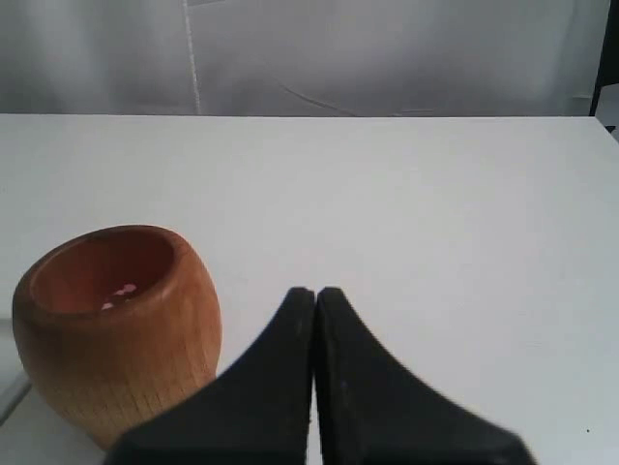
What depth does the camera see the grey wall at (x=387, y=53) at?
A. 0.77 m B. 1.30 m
A
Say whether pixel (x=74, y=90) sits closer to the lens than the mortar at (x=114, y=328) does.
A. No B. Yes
A
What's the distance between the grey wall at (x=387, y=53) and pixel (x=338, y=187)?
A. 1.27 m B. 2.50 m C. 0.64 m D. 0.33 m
D
